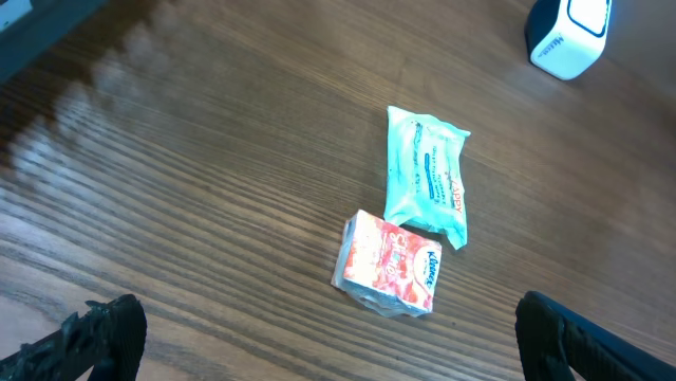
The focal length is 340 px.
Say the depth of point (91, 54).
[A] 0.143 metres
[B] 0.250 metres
B
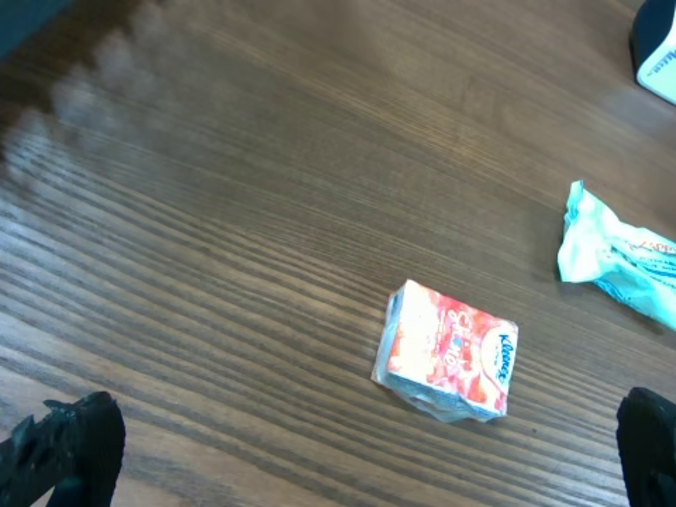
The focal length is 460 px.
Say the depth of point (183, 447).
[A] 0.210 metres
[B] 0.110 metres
A
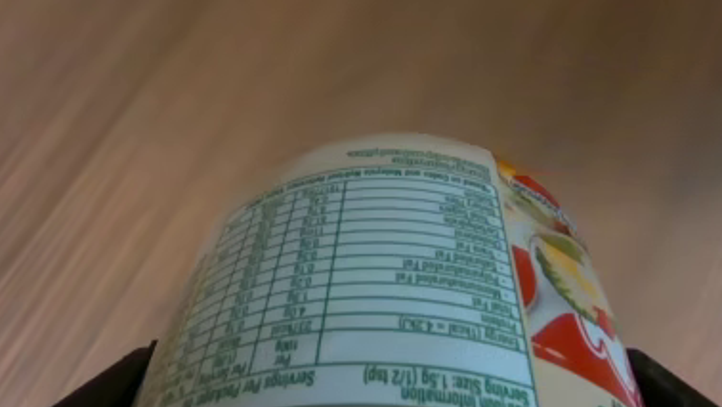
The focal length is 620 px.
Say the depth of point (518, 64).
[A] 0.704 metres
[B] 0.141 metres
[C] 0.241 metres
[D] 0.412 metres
C
